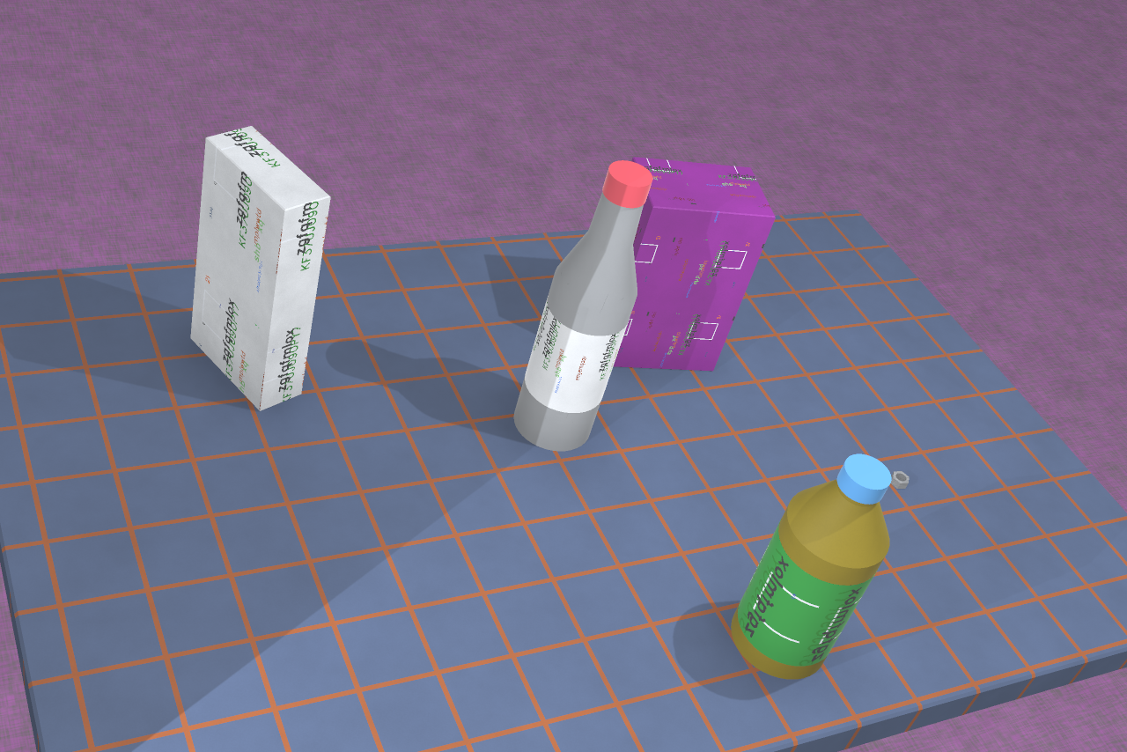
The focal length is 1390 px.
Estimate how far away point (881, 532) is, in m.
0.863
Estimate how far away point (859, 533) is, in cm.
85.1
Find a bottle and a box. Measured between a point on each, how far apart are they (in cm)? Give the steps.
Bottle: pixel (585, 319), depth ≈ 95.7 cm
Box: pixel (692, 262), depth ≈ 106.8 cm
Offset across the image ≈ 9.7 cm
Depth offset = 106.8 - 95.7 = 11.1 cm
Distance = sqrt(offset across the image^2 + depth offset^2) = sqrt(9.7^2 + 11.1^2) = 14.7 cm
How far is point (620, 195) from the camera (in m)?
0.908
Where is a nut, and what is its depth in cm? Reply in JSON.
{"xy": [899, 480], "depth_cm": 109.6}
